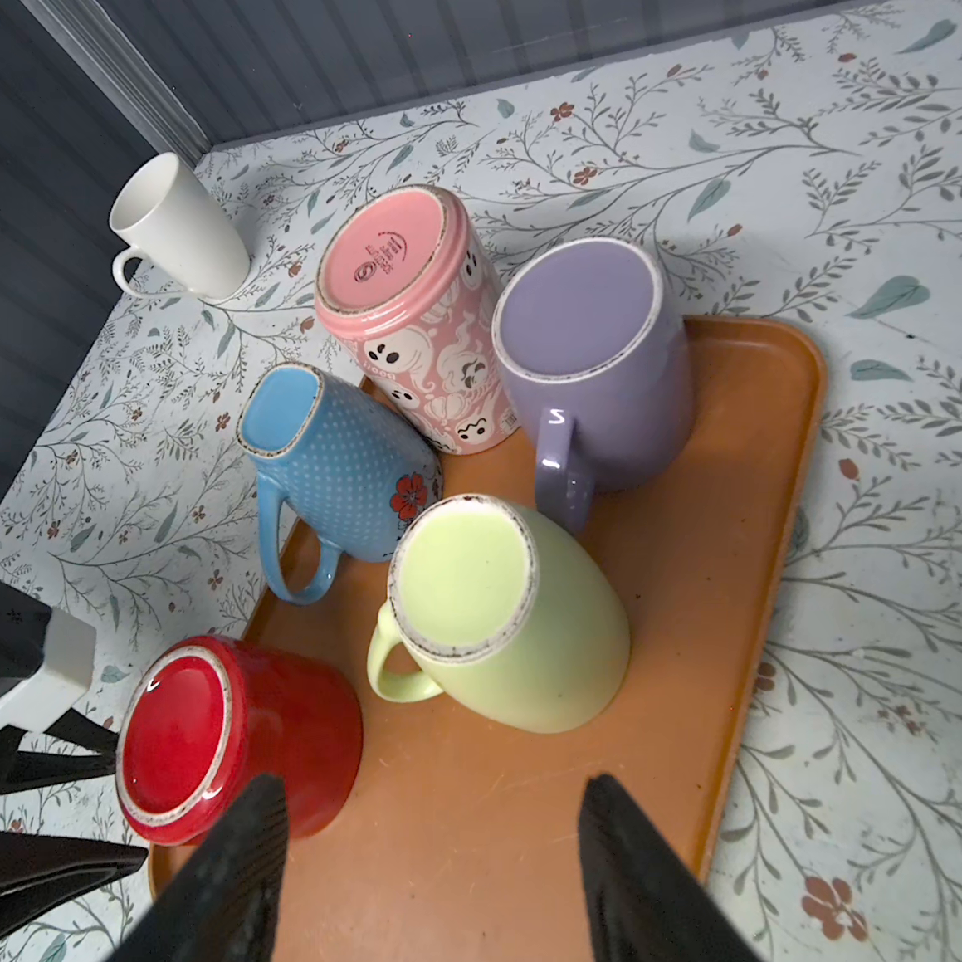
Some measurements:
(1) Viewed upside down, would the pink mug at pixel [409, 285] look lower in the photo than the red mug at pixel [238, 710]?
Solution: yes
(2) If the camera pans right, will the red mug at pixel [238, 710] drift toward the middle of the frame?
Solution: no
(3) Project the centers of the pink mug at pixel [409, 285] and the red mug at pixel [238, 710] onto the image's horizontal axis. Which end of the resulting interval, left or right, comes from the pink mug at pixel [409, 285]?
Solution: right
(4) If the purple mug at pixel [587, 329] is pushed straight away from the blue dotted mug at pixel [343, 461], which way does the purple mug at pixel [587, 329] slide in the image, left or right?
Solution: right
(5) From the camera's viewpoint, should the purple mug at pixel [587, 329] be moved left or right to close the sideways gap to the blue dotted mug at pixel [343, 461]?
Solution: left
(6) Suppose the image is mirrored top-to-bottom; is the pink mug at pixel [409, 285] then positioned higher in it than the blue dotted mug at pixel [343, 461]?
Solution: no
